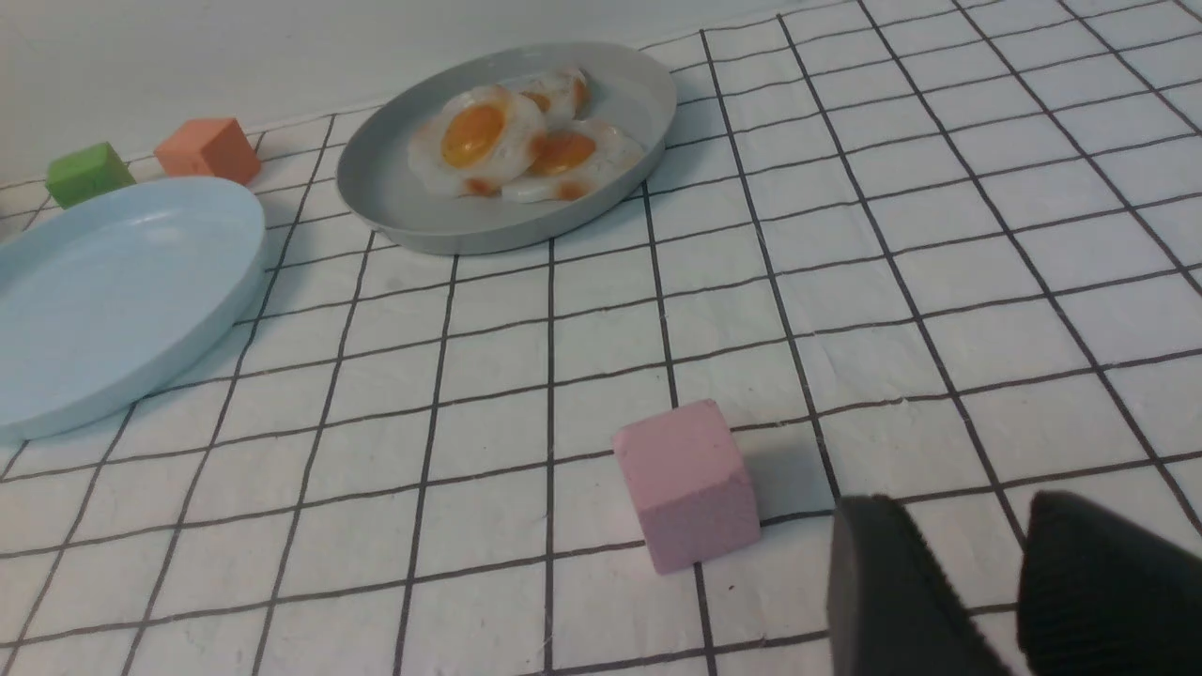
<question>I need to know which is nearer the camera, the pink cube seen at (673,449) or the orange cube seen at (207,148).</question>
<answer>The pink cube.</answer>
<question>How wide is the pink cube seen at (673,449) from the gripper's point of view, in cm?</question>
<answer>3.4 cm.</answer>
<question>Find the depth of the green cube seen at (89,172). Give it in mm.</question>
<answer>496 mm.</answer>
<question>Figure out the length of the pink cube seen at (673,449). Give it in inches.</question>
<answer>1.9 in.</answer>
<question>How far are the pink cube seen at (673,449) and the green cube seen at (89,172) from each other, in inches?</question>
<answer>16.7 in.</answer>
